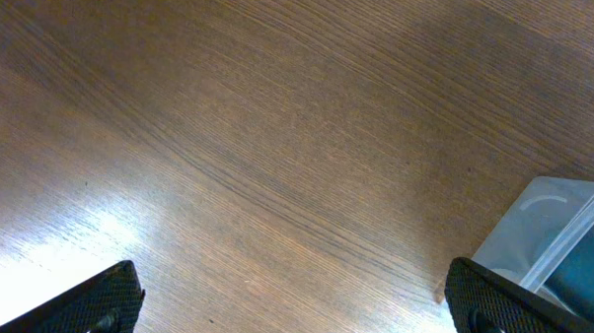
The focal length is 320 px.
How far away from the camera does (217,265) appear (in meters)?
0.348

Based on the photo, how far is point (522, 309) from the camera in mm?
65

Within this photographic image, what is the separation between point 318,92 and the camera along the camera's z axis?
0.313 meters

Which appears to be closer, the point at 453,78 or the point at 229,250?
the point at 453,78

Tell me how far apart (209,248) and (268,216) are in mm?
76

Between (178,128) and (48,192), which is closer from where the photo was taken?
(178,128)

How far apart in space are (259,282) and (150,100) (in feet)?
0.740

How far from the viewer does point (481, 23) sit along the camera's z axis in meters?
0.287

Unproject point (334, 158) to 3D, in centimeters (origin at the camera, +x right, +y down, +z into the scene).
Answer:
(3.7, -0.8, 31.8)

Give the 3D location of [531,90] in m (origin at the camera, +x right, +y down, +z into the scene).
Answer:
(0.212, -0.069, 0.287)

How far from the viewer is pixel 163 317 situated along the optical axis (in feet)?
1.196

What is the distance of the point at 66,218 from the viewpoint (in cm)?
36.8

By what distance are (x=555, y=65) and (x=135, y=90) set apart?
1.336 feet

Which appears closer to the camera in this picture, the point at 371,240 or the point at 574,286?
the point at 574,286

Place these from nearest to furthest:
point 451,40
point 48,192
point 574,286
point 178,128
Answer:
point 574,286 → point 451,40 → point 178,128 → point 48,192

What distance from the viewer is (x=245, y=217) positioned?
1.107ft

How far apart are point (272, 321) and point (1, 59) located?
42.4cm

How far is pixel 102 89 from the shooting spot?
0.345 m

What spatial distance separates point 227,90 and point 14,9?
26.2 cm

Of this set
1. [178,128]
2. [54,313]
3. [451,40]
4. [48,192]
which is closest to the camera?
[54,313]

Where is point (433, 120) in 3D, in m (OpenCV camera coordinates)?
(0.129, -0.043, 0.301)

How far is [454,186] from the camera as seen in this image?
11.99 inches

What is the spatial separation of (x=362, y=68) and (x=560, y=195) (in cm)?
19.2
